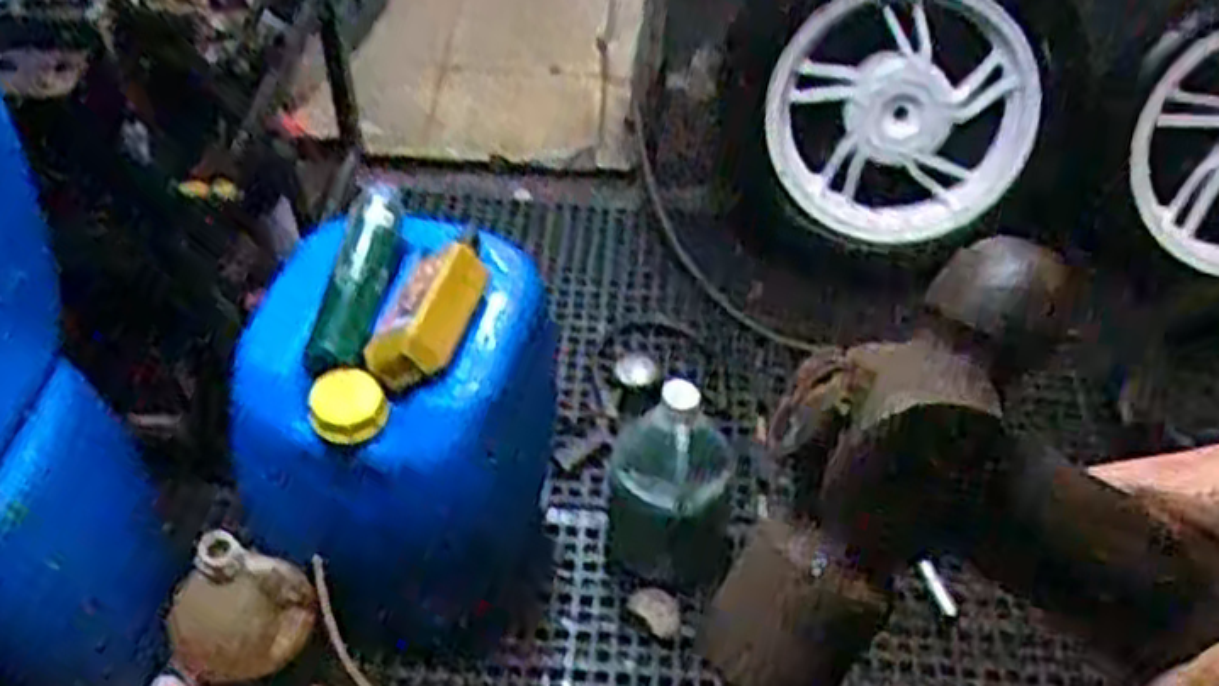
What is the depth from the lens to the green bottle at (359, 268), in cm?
125.1
